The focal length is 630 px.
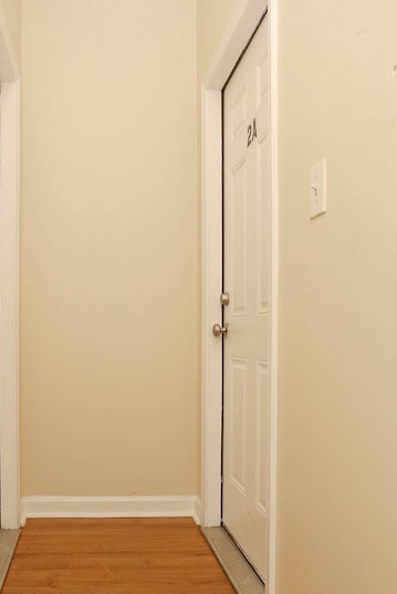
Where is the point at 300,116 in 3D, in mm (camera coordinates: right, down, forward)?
(261, -463, 1651)

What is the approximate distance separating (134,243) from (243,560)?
153 cm

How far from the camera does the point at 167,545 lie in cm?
259

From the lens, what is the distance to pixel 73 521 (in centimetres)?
289

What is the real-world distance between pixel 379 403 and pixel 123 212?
2153 millimetres

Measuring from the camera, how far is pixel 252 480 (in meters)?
2.33

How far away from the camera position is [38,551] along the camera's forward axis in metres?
2.48

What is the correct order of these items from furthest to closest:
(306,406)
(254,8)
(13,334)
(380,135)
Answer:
1. (13,334)
2. (254,8)
3. (306,406)
4. (380,135)

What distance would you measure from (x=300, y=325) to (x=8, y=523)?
5.97 feet

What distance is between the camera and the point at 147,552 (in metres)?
2.50

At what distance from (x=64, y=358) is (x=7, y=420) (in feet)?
1.33

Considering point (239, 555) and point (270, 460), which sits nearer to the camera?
point (270, 460)

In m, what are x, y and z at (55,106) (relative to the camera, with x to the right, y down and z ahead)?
(-0.69, -0.92, 3.07)

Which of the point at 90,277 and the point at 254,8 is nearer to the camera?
the point at 254,8

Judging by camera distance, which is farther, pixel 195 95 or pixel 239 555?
pixel 195 95

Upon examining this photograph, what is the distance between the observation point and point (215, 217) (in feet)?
9.48

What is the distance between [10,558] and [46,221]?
1.51 metres

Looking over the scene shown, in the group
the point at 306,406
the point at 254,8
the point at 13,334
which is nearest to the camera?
the point at 306,406

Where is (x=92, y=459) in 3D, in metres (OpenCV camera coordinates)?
(-0.51, 0.78, 3.01)

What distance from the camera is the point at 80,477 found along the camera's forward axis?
299 centimetres

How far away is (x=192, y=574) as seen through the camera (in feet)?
7.46

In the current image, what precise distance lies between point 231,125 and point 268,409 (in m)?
1.36

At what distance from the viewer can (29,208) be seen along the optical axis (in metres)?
3.02
